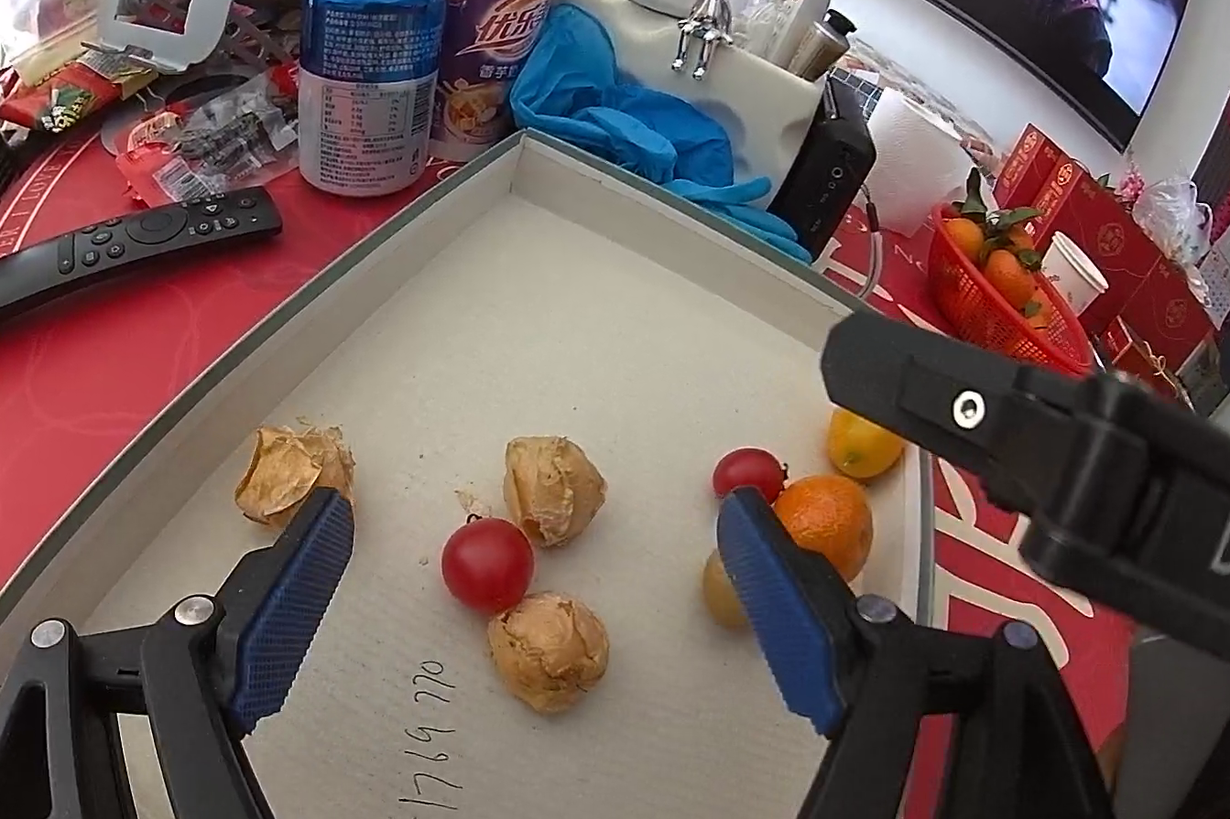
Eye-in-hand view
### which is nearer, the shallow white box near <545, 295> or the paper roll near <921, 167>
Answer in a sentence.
It looks like the shallow white box is nearer.

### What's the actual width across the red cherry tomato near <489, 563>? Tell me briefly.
Just about 2.2 centimeters.

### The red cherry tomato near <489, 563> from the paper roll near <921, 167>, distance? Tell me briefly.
Roughly 42.9 centimeters in a straight line.

